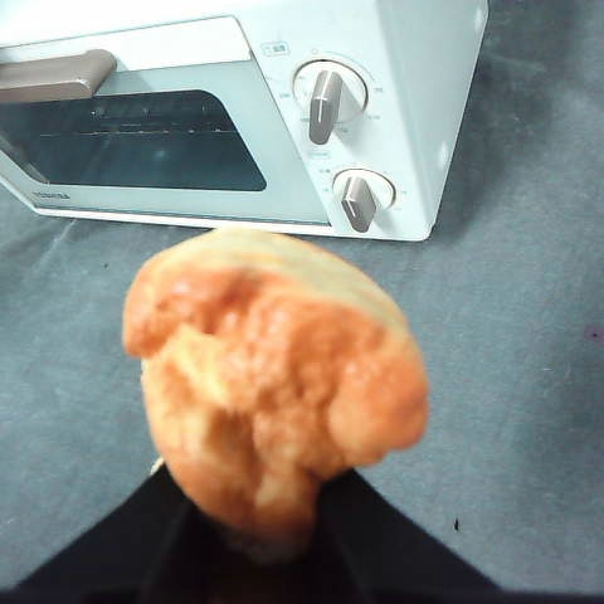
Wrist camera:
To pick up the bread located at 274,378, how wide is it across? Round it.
To grasp the bread located at 274,378, the gripper must open about 5 centimeters.

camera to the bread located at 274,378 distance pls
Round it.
The range from the camera to the bread located at 274,378 is 8 centimeters.

